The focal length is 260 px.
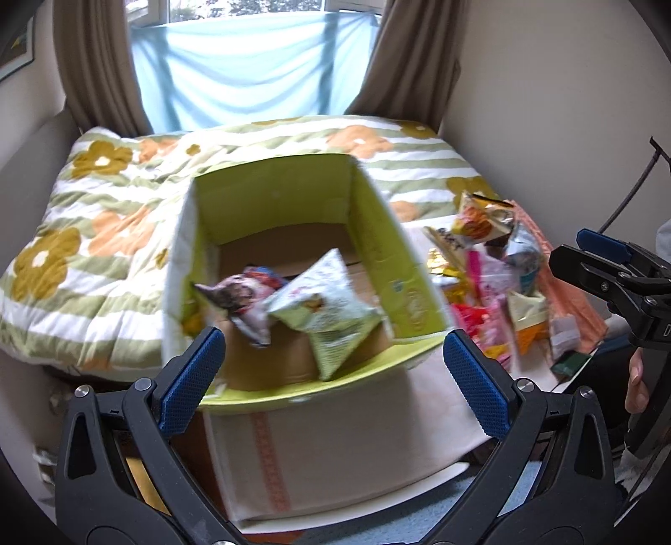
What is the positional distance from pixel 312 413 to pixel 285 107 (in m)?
1.546

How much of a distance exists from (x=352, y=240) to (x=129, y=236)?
69.7cm

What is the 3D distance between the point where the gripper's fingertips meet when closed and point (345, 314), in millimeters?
137

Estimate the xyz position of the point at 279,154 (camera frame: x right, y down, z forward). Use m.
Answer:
(-0.214, -0.418, 0.958)

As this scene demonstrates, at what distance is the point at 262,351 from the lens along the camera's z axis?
0.988ft

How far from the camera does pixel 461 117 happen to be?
1167mm

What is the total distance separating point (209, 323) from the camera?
0.969 ft

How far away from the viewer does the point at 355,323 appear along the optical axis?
0.879ft

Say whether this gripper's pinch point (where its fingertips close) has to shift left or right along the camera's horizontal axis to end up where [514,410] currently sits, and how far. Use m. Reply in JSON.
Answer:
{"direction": "right", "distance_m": 0.057}

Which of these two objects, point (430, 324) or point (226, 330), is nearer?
point (430, 324)

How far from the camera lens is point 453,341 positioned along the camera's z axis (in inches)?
3.90

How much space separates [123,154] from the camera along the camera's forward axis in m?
0.780

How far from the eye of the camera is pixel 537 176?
79.0 cm

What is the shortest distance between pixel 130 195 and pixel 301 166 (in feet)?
2.552

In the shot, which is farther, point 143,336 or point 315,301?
point 143,336

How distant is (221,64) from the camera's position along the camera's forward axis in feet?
3.291

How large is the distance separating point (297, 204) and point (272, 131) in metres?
0.809

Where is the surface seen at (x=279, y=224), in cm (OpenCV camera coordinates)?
(-9.1, -5.9, 43.2)

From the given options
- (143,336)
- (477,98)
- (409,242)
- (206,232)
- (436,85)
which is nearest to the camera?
(409,242)

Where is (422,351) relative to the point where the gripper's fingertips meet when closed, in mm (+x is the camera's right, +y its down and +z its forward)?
(77, 44, 70)

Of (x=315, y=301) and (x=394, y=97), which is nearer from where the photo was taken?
(x=315, y=301)

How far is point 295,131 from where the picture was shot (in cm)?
104.9

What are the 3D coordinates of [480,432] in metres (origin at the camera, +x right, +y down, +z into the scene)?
(0.202, 0.238, 0.249)

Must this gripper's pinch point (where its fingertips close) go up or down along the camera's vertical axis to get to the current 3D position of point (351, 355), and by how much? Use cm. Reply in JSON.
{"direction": "down", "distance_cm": 8.7}

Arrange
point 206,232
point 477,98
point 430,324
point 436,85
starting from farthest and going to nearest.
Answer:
point 436,85, point 477,98, point 206,232, point 430,324

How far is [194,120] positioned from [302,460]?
163.6cm

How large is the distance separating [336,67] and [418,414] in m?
1.630
